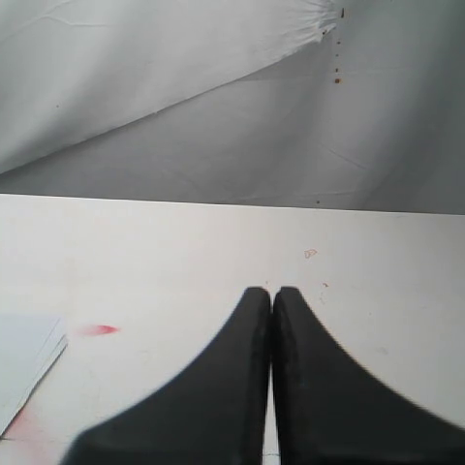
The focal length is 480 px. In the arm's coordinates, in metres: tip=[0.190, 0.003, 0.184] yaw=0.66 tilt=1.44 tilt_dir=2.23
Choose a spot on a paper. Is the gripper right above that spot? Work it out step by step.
Paper: pixel (6, 353)
Going straight down, the gripper lands: below the picture
Error right in the picture ≈ -0.205 m
Error up in the picture ≈ 0.206 m
Picture right, in the arm's axes = (cos(yaw), sin(yaw)) = (cos(0.66), sin(0.66)) = (0.790, 0.613)
Picture up, in the arm's axes = (-sin(yaw), cos(yaw)) = (-0.613, 0.790)
Move = error right × picture right + error up × picture up = -0.205 × (0.790, 0.613) + 0.206 × (-0.613, 0.790) = (-0.288, 0.037) m
New position = tip + move = (0.190, 0.003) + (-0.288, 0.037) = (-0.098, 0.040) m
Length of the move = √((-0.288)² + 0.037²) = 0.290 m
Lined up (within 0.02 m)? 0.290 ≥ 0.02, so no
